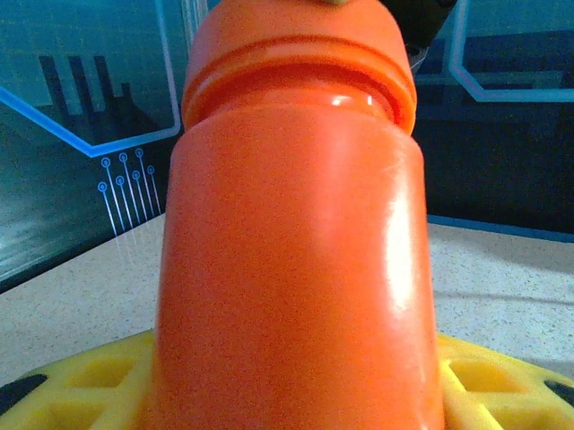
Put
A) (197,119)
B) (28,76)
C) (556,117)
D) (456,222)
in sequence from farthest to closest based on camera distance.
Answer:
(456,222) → (556,117) → (28,76) → (197,119)

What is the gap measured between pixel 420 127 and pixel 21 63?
24.49 inches

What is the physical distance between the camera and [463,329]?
0.37 m

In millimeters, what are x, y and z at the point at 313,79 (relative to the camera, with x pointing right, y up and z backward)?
(5, 24, -61)

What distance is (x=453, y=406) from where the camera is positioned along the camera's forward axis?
54 millimetres

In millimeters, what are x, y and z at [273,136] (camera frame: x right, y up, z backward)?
(-2, 12, -53)

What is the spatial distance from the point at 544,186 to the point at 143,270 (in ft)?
2.11

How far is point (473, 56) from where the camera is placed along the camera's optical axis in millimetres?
544

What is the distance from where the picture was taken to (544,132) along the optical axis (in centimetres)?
53.6

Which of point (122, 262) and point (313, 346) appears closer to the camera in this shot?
point (313, 346)

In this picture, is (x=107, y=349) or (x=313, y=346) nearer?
(x=313, y=346)

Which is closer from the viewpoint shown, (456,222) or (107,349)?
(107,349)

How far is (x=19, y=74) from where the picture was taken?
47.7 cm

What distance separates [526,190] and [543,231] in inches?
2.97

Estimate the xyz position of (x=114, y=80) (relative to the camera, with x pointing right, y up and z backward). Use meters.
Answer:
(-0.301, 0.234, -0.603)

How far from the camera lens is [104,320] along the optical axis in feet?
1.33

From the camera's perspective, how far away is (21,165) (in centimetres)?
49.2

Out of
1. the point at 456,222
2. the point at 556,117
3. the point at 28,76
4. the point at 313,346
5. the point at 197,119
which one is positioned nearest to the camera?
the point at 313,346

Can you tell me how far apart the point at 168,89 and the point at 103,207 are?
275 millimetres

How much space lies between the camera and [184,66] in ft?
2.44

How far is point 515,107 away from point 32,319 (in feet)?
2.42

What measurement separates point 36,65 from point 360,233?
0.61 m

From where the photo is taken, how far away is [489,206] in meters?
0.61
